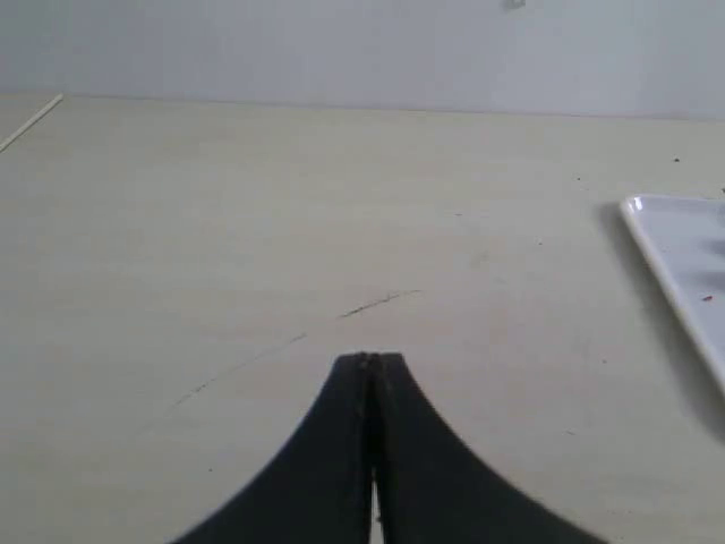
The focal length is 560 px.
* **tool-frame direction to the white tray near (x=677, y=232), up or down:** down
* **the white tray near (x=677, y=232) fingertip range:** 17.2 in
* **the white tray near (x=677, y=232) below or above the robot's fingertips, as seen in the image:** above
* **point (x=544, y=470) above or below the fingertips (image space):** below
